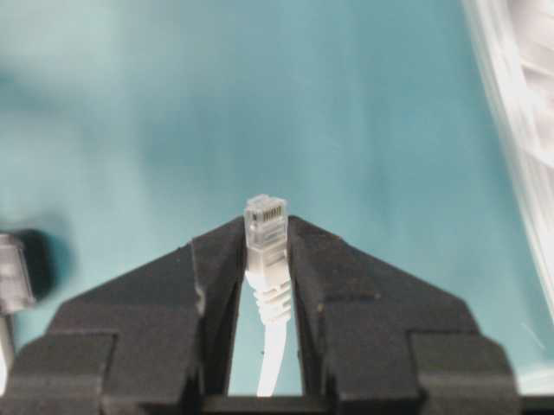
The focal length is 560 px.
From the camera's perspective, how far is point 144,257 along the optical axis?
0.831ft

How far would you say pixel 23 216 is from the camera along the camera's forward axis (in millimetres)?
259

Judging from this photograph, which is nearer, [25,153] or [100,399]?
[100,399]

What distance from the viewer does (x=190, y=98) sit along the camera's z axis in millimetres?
239

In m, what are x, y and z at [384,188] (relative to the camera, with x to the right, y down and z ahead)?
(0.046, -0.012, 0.234)

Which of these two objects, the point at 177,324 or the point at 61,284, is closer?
the point at 177,324

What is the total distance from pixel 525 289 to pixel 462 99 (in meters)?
0.082

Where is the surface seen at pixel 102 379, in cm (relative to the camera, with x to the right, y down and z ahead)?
(-2.1, 2.0, 7.0)

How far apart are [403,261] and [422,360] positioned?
16.7 centimetres

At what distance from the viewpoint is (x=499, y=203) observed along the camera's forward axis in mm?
229

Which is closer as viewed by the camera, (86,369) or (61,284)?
(86,369)

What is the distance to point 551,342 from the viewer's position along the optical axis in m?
0.236

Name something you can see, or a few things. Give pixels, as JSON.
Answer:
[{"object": "cord", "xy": [274, 346]}]

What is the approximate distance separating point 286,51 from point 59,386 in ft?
0.617

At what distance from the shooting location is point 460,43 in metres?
0.222

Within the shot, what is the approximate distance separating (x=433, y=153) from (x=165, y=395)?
18.5 cm

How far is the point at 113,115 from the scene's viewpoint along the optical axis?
24.5cm

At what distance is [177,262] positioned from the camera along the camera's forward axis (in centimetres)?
10.5
